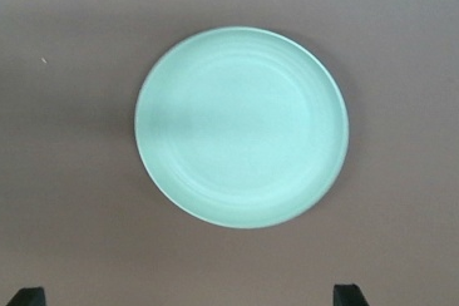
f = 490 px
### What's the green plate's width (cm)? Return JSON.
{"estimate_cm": 22.7}

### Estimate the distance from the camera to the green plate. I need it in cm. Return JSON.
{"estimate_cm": 53.3}

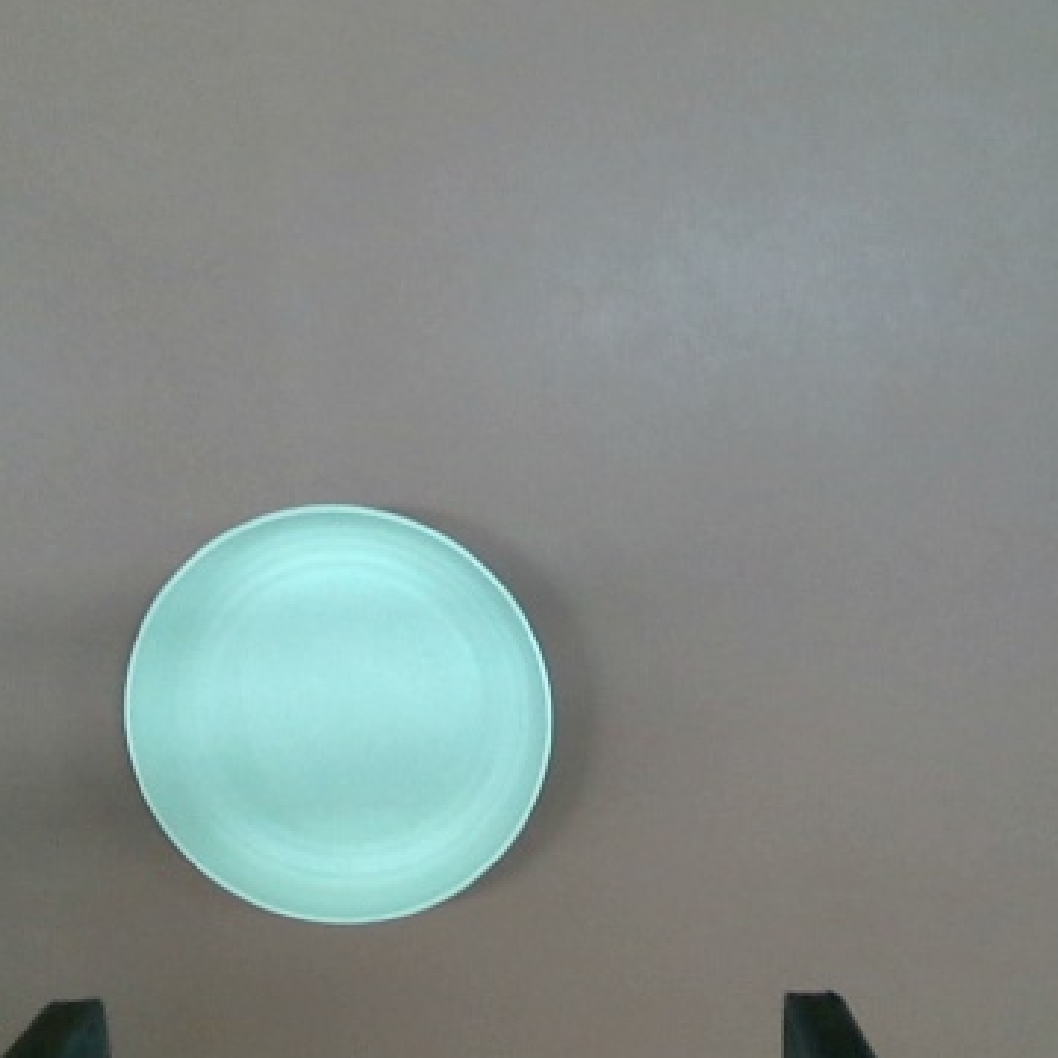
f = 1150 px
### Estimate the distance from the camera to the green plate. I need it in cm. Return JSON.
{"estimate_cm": 61.6}

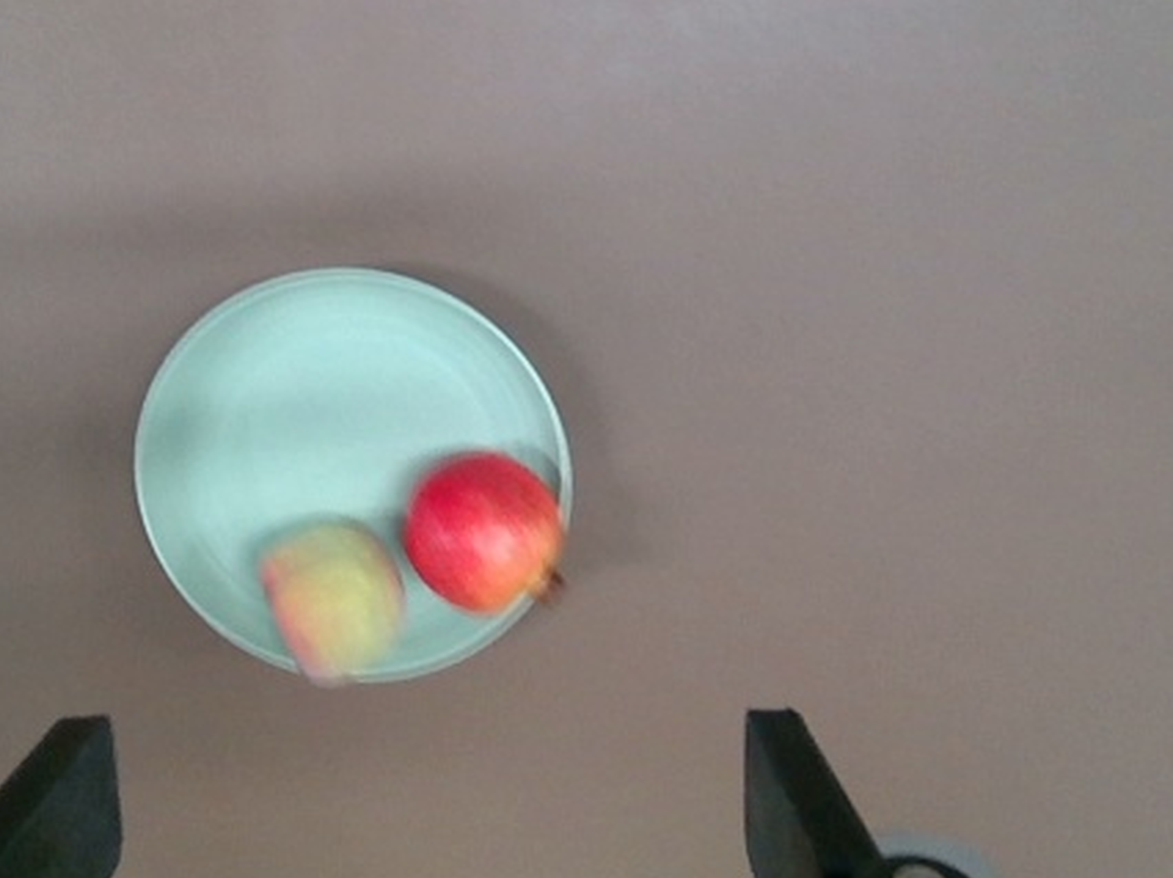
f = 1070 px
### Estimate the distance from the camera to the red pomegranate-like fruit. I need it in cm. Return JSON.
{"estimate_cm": 51.3}

